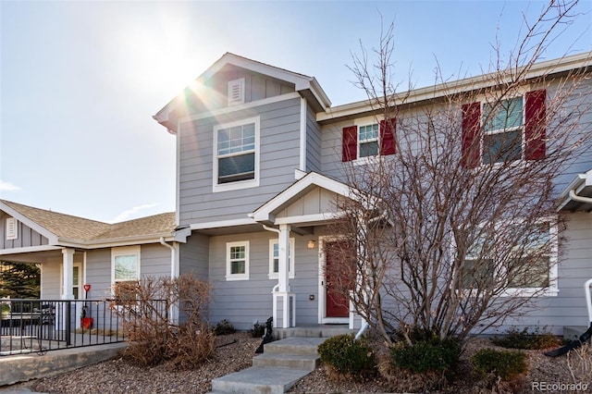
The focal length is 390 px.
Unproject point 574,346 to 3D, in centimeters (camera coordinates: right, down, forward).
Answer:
(425, 228, 593)

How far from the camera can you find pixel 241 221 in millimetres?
9648

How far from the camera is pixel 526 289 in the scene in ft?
24.7

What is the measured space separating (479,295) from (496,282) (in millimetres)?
303

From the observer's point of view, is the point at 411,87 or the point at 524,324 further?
the point at 524,324

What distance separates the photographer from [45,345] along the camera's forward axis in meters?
8.72

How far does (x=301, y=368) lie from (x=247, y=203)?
4.44 meters

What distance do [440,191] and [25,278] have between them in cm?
2240

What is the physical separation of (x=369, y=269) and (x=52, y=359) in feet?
20.0

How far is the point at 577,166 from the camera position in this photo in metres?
7.58

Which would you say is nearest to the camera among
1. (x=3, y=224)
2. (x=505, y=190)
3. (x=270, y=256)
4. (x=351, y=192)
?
(x=505, y=190)

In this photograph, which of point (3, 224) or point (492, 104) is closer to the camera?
point (492, 104)

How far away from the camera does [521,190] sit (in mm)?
5152

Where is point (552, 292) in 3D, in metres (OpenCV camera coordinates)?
(4.95, 1.85, 7.50)

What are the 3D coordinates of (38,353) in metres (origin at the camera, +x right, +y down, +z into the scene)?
(-4.78, 2.91, 7.22)

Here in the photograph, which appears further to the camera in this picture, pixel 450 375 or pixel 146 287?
pixel 146 287

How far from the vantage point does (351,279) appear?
5.38 meters

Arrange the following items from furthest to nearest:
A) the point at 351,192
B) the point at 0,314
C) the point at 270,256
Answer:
the point at 270,256 → the point at 0,314 → the point at 351,192

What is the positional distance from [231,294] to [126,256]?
3326 mm

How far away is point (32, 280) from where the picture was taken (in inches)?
797

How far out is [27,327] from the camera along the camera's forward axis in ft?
44.7

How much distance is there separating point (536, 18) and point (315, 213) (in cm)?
490

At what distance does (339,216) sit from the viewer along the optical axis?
6172 millimetres
